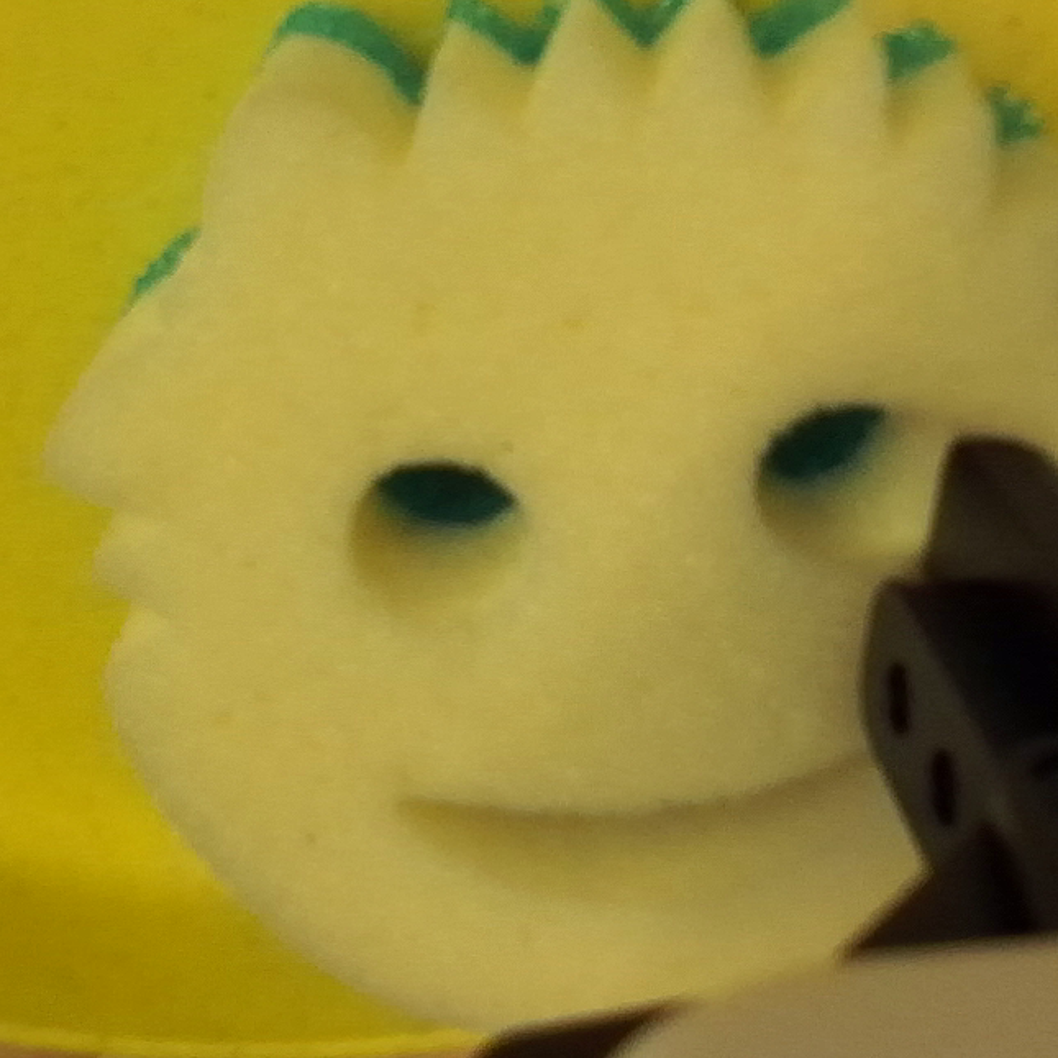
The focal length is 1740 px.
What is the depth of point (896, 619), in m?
0.142
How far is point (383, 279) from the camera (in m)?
0.146
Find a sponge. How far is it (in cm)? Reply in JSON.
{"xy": [607, 291], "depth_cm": 14.5}
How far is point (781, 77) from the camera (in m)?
0.141
